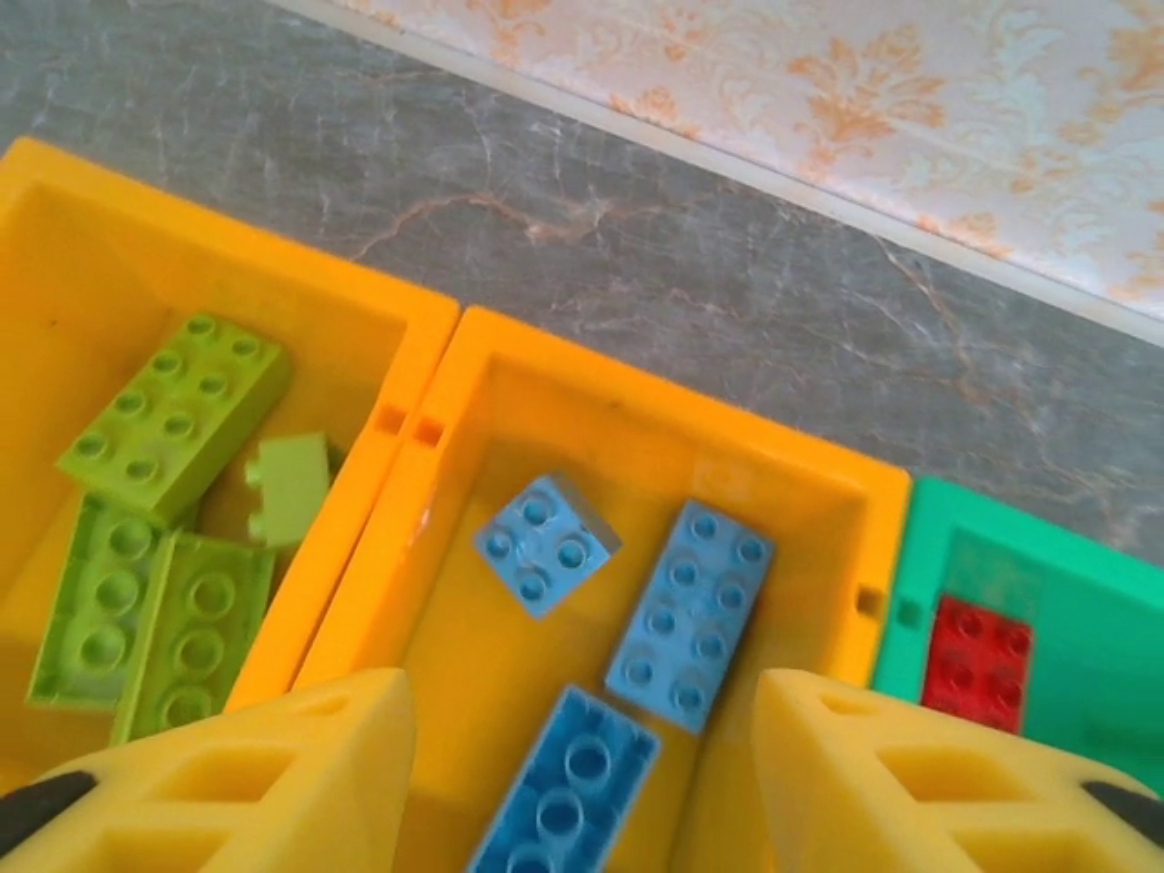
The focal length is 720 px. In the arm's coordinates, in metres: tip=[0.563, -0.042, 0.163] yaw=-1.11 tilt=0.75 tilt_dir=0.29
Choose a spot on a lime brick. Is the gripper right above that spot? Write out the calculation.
Lime brick: pixel (184, 417)
Spot straight below the gripper: (522, 673)
Error right in the image ≈ -0.101 m
Error up in the image ≈ 0.073 m
Image right, in the arm's axes = (cos(yaw), sin(yaw)) = (cos(-1.11), sin(-1.11)) = (0.445, -0.896)
Image up, in the arm's axes = (-sin(yaw), cos(yaw)) = (0.896, 0.445)
Move = error right · image right + error up · image up = -0.101 · (0.445, -0.896) + 0.073 · (0.896, 0.445) = (0.020, 0.123) m
Target = tip + move = (0.563, -0.042) + (0.020, 0.123) = (0.583, 0.081) m
Length of the move = √(0.020² + 0.123²) = 0.125 m
Lined up (within 0.02 m)? 0.125 ≥ 0.02, so no
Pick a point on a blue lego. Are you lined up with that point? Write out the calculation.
Blue lego: pixel (568, 804)
Spot straight below the gripper: (522, 673)
Error right in the image ≈ 0.012 m
Error up in the image ≈ -0.035 m
Image right, in the arm's axes = (cos(yaw), sin(yaw)) = (cos(-1.11), sin(-1.11)) = (0.445, -0.896)
Image up, in the arm's axes = (-sin(yaw), cos(yaw)) = (0.896, 0.445)
Move = error right · image right + error up · image up = 0.012 · (0.445, -0.896) + (-0.035) · (0.896, 0.445) = (-0.026, -0.026) m
Target = tip + move = (0.563, -0.042) + (-0.026, -0.026) = (0.537, -0.068) m
Length of the move = √((-0.026)² + (-0.026)²) = 0.037 m
Lined up (within 0.02 m)? 0.037 ≥ 0.02, so no
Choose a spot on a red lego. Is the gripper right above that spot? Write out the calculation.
Red lego: pixel (979, 650)
Spot straight below the gripper: (522, 673)
Error right in the image ≈ 0.142 m
Error up in the image ≈ 0.004 m
Image right, in the arm's axes = (cos(yaw), sin(yaw)) = (cos(-1.11), sin(-1.11)) = (0.445, -0.896)
Image up, in the arm's axes = (-sin(yaw), cos(yaw)) = (0.896, 0.445)
Move = error right · image right + error up · image up = 0.142 · (0.445, -0.896) + 0.004 · (0.896, 0.445) = (0.067, -0.125) m
Target = tip + move = (0.563, -0.042) + (0.067, -0.125) = (0.630, -0.167) m
Length of the move = √(0.067² + (-0.125)²) = 0.142 m
Lined up (within 0.02 m)? 0.142 ≥ 0.02, so no
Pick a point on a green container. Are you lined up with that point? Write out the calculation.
Green container: pixel (1088, 599)
Spot straight below the gripper: (522, 673)
Error right in the image ≈ 0.145 m
Error up in the image ≈ 0.017 m
Image right, in the arm's axes = (cos(yaw), sin(yaw)) = (cos(-1.11), sin(-1.11)) = (0.445, -0.896)
Image up, in the arm's axes = (-sin(yaw), cos(yaw)) = (0.896, 0.445)
Move = error right · image right + error up · image up = 0.145 · (0.445, -0.896) + 0.017 · (0.896, 0.445) = (0.080, -0.122) m
Target = tip + move = (0.563, -0.042) + (0.080, -0.122) = (0.643, -0.164) m
Length of the move = √(0.080² + (-0.122)²) = 0.146 m
Lined up (within 0.02 m)? 0.146 ≥ 0.02, so no
